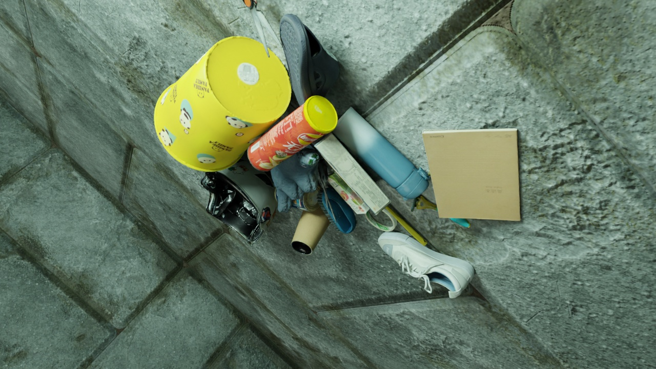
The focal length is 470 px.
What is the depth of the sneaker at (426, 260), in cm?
110.9
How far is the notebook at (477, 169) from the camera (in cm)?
82.7
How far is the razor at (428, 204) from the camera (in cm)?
96.7
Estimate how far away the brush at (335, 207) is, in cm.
118.7
